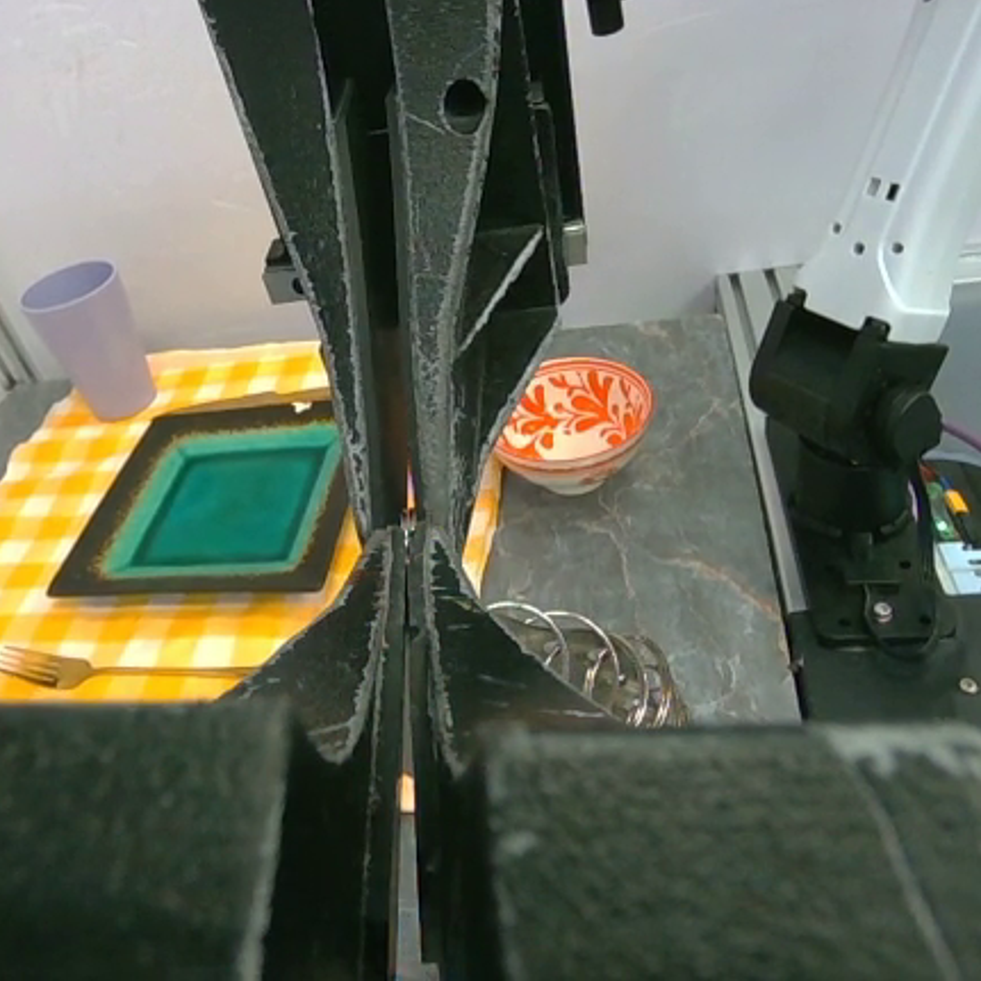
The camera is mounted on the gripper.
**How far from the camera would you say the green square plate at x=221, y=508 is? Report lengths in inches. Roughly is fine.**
26in

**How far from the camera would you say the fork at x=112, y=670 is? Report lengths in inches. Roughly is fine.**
23in

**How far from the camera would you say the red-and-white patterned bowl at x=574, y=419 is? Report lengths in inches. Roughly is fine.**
25in

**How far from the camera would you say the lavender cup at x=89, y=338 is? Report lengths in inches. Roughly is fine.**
30in

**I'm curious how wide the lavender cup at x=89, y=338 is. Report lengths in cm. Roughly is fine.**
7cm

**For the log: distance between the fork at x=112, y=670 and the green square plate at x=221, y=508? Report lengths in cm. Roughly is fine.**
14cm

